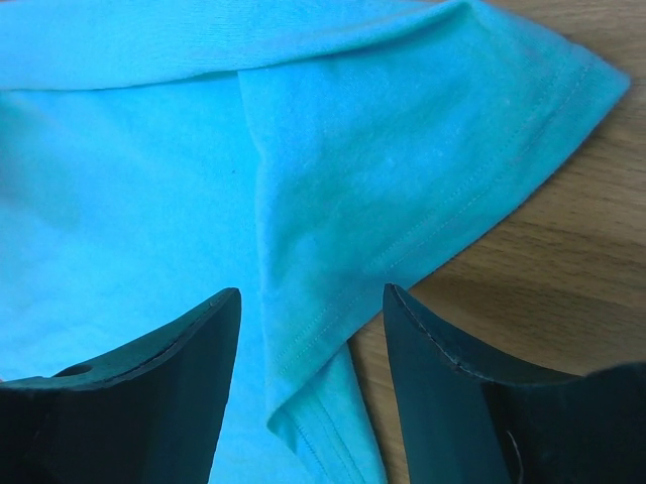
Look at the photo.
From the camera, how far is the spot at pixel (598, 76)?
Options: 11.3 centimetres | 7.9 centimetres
11.3 centimetres

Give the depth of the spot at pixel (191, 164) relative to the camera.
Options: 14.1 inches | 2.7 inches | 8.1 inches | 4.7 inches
8.1 inches

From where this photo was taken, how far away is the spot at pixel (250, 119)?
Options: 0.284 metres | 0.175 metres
0.175 metres

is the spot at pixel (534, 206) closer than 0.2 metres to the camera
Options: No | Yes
Yes

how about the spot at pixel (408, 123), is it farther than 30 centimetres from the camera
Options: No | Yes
No

